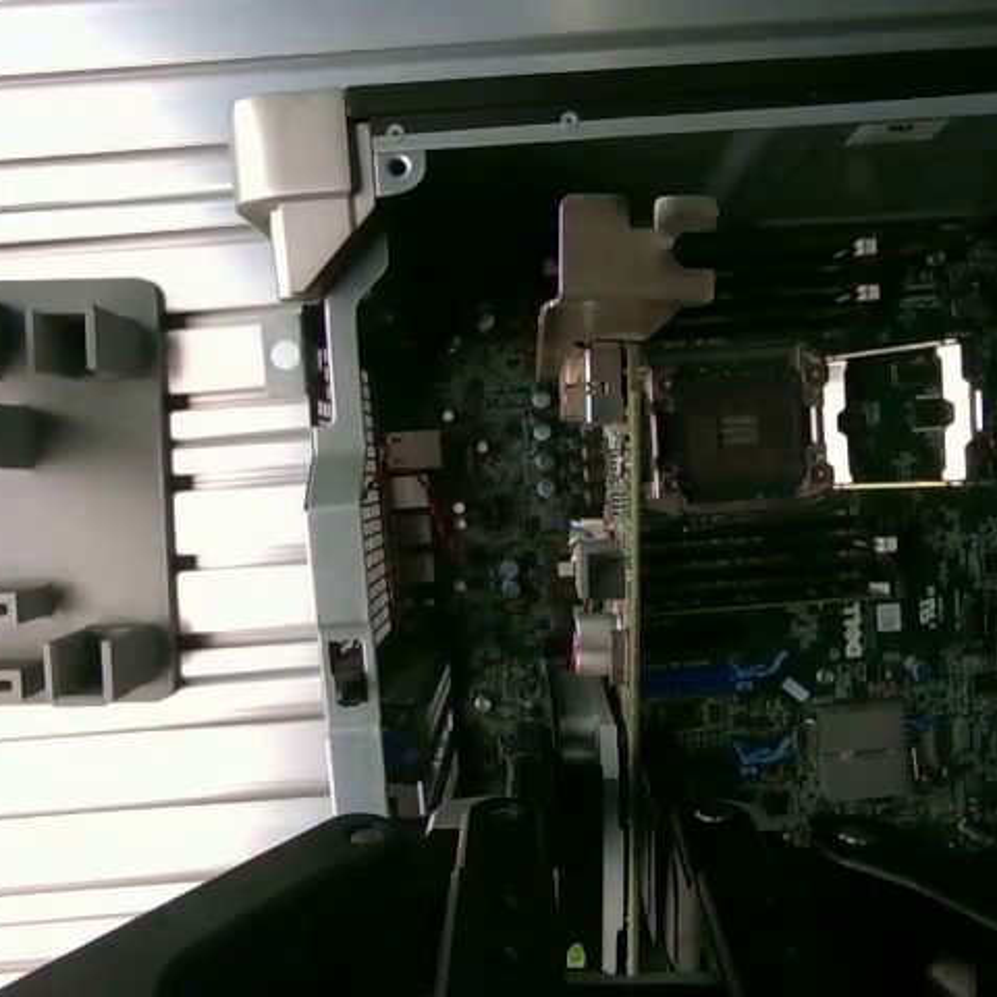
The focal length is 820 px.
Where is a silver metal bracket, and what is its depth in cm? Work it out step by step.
Pixel: (298, 156)
Edge pixels: (297, 94), (313, 293)
Apparent size = √((313 - 297)² + (293 - 94)²) = 200 px
True size ≈ 5.5 cm
Distance = focal length · true size / apparent size = 820 · 5.5 / 200 = 22.6 cm
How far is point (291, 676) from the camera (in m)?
0.41
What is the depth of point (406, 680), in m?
0.31
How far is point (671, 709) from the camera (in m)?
0.39
